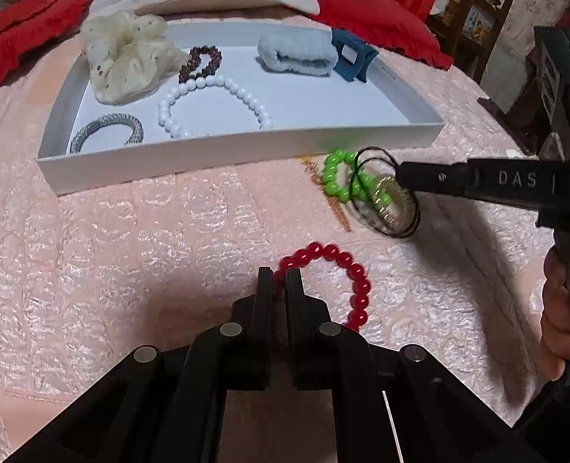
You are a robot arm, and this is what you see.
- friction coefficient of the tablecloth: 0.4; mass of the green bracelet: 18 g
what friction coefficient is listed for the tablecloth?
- the tablecloth's friction coefficient is listed as 0.4.
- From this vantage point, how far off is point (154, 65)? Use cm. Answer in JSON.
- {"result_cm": 18.3}
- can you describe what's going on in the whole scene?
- a black gripper is reaching over a table with a pale, textured cloth, close to a ring of red beads. behind it is a shallow white tray holding a scrunchie, some bracelets and a few other small items, and a bright green beaded bracelet sits outside the tray near some dark loops. part of someone's hand shows at the right edge.
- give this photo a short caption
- robot gripper over beaded bracelets
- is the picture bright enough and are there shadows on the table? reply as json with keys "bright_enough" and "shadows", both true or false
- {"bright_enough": true, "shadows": true}
